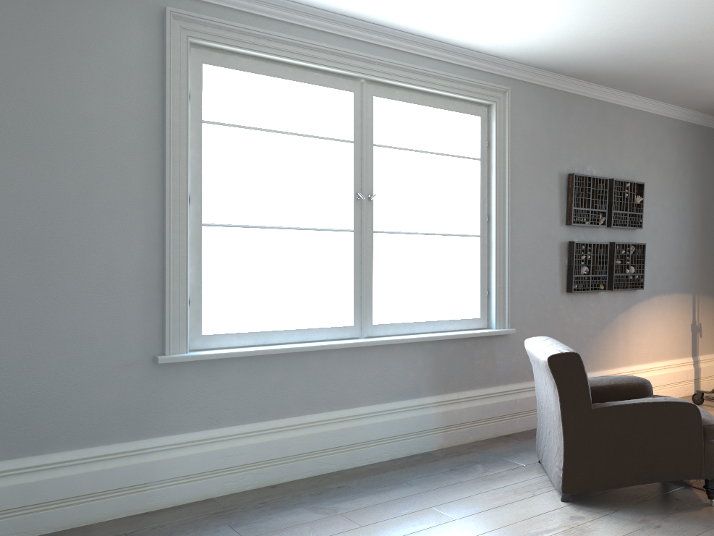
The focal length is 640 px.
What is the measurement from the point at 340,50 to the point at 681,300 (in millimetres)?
4295

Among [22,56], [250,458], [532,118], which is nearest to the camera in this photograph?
[22,56]

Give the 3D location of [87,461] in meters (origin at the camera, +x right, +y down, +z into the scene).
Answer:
(-1.29, 0.93, 3.07)

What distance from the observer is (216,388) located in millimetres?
3469

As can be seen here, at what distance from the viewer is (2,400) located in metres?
2.88

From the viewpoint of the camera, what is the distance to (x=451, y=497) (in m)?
3.43

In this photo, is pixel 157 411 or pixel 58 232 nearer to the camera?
pixel 58 232

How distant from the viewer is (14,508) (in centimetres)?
287

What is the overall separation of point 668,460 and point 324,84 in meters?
2.82

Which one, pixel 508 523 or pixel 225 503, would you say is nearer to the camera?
pixel 508 523

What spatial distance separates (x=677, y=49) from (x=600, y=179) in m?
1.20

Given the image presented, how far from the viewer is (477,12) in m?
3.80

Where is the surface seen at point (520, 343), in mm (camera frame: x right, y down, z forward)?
(1240, 571, 4871)

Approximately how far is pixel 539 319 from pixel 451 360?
0.97 metres

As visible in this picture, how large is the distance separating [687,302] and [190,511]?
5.14 m

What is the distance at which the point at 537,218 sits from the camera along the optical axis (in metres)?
4.98

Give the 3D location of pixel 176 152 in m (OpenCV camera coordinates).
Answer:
(-0.93, -0.60, 3.32)

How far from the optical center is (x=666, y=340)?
6.04 metres

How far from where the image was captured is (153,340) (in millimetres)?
3275

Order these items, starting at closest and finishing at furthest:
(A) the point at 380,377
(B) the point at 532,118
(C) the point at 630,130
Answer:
(A) the point at 380,377
(B) the point at 532,118
(C) the point at 630,130

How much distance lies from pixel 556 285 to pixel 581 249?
1.22 ft

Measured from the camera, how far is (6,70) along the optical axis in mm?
2890

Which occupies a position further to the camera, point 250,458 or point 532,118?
point 532,118
